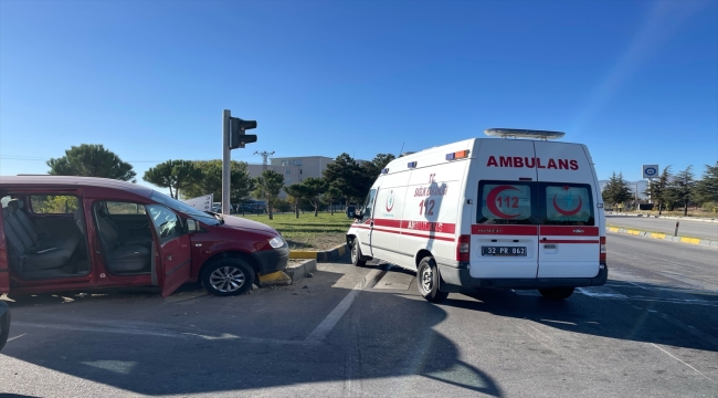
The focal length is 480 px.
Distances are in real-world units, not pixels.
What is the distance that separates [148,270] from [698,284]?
10.4 m

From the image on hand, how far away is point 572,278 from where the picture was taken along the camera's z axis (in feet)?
22.5

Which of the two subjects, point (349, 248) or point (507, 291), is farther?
point (349, 248)

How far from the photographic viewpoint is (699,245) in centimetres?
1912

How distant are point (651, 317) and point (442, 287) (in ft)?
9.70

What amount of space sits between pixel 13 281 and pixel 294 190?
24.8 meters

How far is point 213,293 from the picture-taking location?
296 inches

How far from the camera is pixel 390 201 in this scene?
31.3ft

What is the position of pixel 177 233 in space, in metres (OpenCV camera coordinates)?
(-2.71, 0.52, 7.13)

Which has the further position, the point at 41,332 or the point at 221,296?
the point at 221,296

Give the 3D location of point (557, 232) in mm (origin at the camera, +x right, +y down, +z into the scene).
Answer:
(2829, 481, 6824)

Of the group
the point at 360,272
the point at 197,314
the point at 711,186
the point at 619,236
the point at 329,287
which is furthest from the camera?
the point at 711,186

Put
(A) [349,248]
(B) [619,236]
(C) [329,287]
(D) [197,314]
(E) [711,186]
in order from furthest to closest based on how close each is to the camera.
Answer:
(E) [711,186], (B) [619,236], (A) [349,248], (C) [329,287], (D) [197,314]

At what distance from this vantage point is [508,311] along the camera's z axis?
720 cm

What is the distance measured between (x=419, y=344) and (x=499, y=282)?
1.82 meters

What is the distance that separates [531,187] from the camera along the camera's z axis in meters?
6.89

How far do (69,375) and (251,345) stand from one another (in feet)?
5.65

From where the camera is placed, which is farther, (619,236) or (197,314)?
(619,236)

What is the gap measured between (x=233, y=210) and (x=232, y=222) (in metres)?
37.1

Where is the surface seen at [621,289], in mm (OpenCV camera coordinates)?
(4953, 1700, 9031)

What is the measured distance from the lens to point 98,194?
6.68m

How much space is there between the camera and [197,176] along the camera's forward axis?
1104 inches

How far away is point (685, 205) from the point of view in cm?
5416
